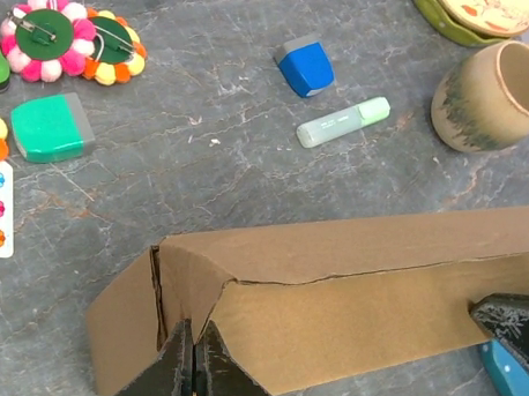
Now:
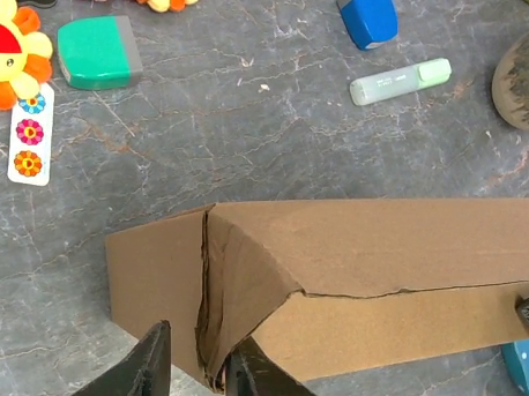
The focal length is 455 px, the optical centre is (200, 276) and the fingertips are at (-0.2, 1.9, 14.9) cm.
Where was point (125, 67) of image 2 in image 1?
[78, 138]
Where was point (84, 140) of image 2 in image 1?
[45, 209]
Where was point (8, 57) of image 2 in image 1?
out of view
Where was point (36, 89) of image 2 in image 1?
out of view
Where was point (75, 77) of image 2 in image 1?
[31, 153]
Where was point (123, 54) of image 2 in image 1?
[75, 127]
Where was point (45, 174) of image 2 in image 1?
[9, 246]
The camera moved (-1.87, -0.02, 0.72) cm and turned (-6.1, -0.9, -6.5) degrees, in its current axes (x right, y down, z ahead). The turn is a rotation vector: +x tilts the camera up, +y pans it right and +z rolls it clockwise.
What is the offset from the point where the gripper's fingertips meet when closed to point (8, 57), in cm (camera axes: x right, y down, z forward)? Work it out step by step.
Match in image 1: out of view, so can't triangulate
Estimated depth ≈ 28.2 cm
Right of the camera ≈ -12.1 cm
Down from the camera ≈ -13.8 cm
Offset = (right, down, depth) - fingertips = (-12.1, -13.8, 28.2) - (-0.2, 1.9, 14.9) = (-11.9, -15.7, 13.3) cm
Between the fingers? no
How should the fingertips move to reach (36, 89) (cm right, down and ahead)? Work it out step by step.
Match in image 1: out of view, so can't triangulate
Estimated depth ≈ 29.7 cm
Right of the camera ≈ -10.9 cm
Down from the camera ≈ -12.3 cm
Offset = (right, down, depth) - fingertips = (-10.9, -12.3, 29.7) - (-0.2, 1.9, 14.9) = (-10.7, -14.2, 14.8) cm
Between the fingers? no
